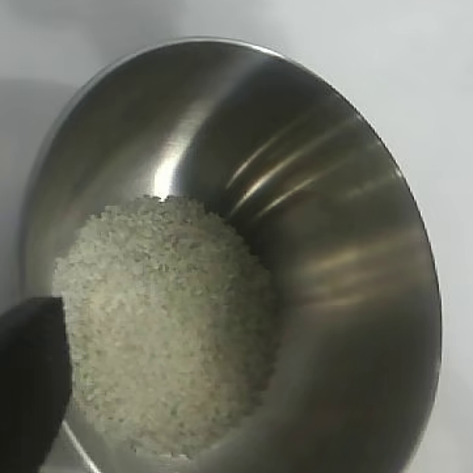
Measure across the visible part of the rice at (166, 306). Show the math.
Actual size ≈ 13.6 cm
Edge pixels: (146, 196), (194, 454)
Size in pixels = √((194 − 146)² + (454 − 196)²) = 262 px
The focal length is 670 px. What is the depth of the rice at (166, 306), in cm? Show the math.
Distance from the camera = focal length × actual size / size in pixels = 670 × 13.6 / 262 = 34.8 cm
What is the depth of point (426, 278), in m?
0.362
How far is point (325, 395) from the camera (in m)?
0.360
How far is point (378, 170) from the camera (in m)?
0.368
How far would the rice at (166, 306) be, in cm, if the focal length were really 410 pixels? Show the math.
Distance from the camera = focal length × actual size / size in pixels = 410 × 13.6 / 262 = 21.3 cm
